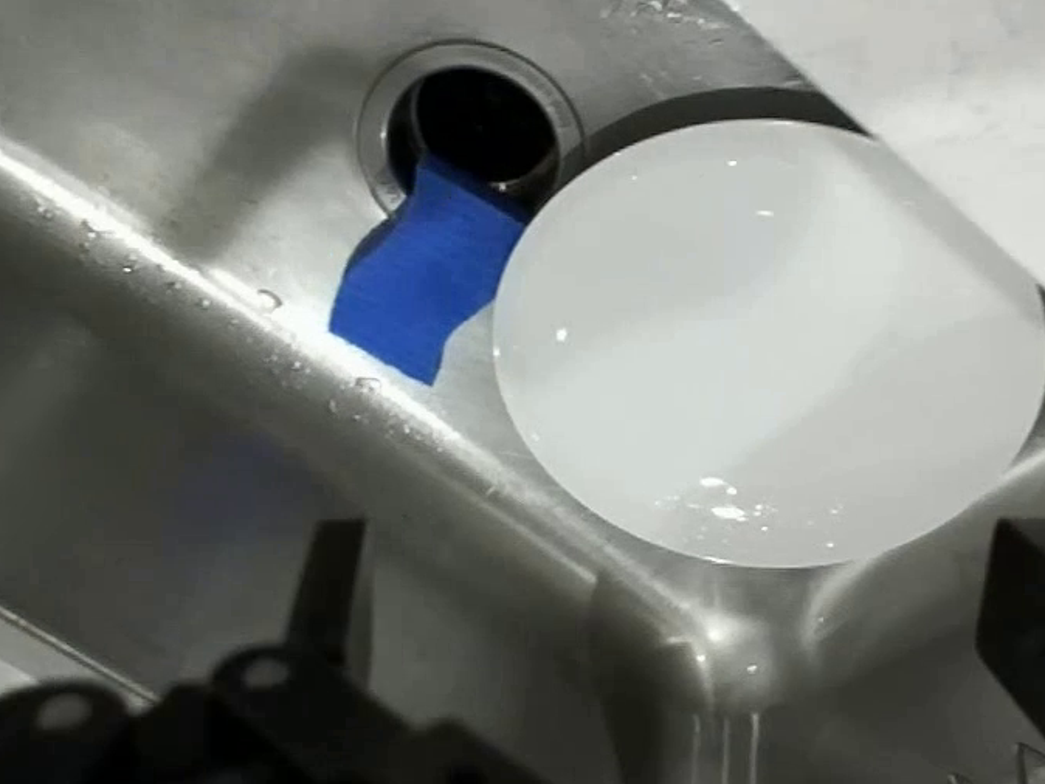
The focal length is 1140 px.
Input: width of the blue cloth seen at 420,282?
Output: 6.9 centimetres
